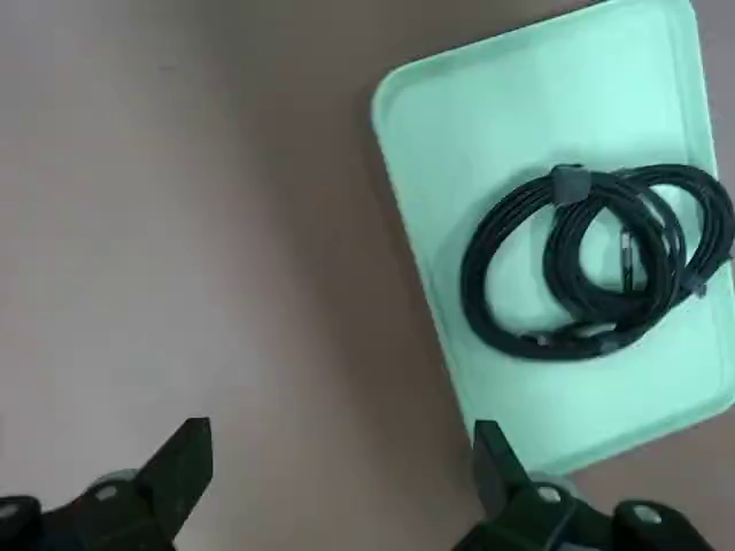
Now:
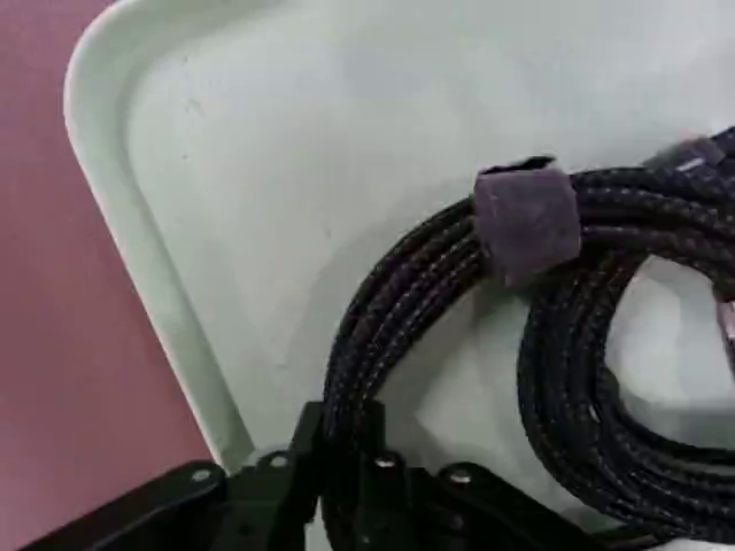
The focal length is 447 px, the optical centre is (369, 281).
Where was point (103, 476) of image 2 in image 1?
[345, 287]
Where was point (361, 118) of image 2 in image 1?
[480, 124]
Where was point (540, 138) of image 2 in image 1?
[550, 137]
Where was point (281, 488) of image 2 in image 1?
on the gripper
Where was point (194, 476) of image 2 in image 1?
on the gripper
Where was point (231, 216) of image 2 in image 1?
[422, 163]
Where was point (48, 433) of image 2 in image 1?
[322, 265]
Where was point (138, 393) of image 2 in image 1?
[368, 245]
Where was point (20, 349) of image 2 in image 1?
[314, 222]
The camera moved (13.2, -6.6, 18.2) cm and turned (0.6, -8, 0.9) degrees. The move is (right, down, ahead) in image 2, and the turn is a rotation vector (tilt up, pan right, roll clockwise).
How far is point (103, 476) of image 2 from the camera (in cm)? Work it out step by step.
Same point in image 1: (345, 287)
Lens distortion: small
With the camera's turn undone = (345, 287) rotated by (-0.6, 8, -0.9) degrees = (408, 292)
Disparity in x = 408 - 103 = 305 px
Pixels from centre = 408 - 369 = 39 px
Depth = (focal length · move right - pixels from centre · move ahead) / disparity = (447 · 13.2 - 39 · 18.2) / 305 = (5900.4 - 709.8) / 305 = 5190.6 / 305 = 17.0 cm
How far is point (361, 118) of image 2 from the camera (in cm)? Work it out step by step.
Same point in image 1: (480, 124)
Lens distortion: small
With the camera's turn undone = (480, 124) rotated by (-0.6, 8, -0.9) degrees = (546, 120)
Disparity in x = 546 - 361 = 185 px
Pixels from centre = 546 - 369 = 177 px
Depth = (focal length · move right - pixels from centre · move ahead) / disparity = (447 · 13.2 - 177 · 18.2) / 185 = (5900.4 - 3221.4) / 185 = 2679 / 185 = 14.5 cm
